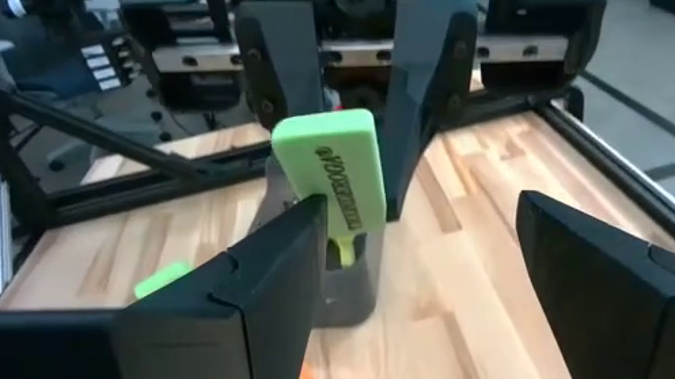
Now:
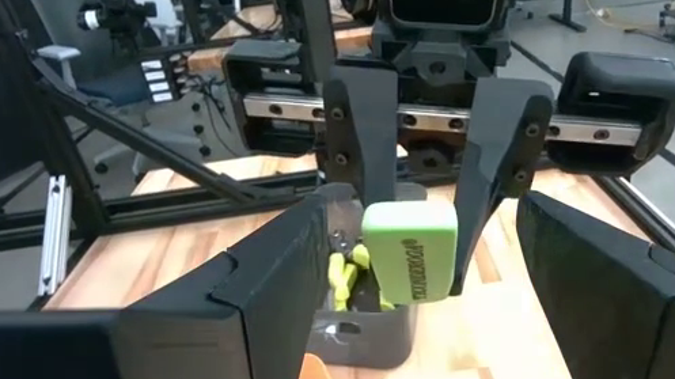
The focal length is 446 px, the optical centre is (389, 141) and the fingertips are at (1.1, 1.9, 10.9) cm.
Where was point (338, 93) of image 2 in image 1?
[252, 32]
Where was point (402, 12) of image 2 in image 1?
out of view
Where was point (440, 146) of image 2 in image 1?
[372, 83]
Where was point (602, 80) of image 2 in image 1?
out of view
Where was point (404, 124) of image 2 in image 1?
[329, 62]
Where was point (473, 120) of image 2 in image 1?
[397, 45]
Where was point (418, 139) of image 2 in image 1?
[348, 78]
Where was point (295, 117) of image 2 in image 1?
[213, 68]
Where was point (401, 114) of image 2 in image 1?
[325, 52]
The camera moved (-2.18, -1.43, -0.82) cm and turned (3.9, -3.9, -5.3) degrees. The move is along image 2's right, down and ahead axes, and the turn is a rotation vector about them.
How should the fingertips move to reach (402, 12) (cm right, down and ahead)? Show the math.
In image 1: out of view, so can't triangulate
Depth ≈ 18.4 cm
Right of the camera = (x − centre x) × depth / focal length = (402 − 389) × 18.4 / 446 = 0.5 cm
Down from the camera = (y − centre y) × depth / focal length = (12 − 141) × 18.4 / 446 = -5.3 cm
From the fingertips = (right, down, depth) − fingertips = (0.5, -5.3, 18.4) − (1.1, 1.9, 10.9) = (-0.6, -7.2, 7.5) cm
Between the fingers? no
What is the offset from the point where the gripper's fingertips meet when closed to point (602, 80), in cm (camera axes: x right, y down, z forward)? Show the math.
In image 1: out of view, so can't triangulate
Depth ≈ 16.6 cm
Right of the camera = (x − centre x) × depth / focal length = (602 − 389) × 16.6 / 446 = 7.9 cm
Down from the camera = (y − centre y) × depth / focal length = (80 − 141) × 16.6 / 446 = -2.3 cm
From the fingertips = (right, down, depth) − fingertips = (7.9, -2.3, 16.6) − (1.1, 1.9, 10.9) = (6.8, -4.2, 5.7) cm
Between the fingers? no
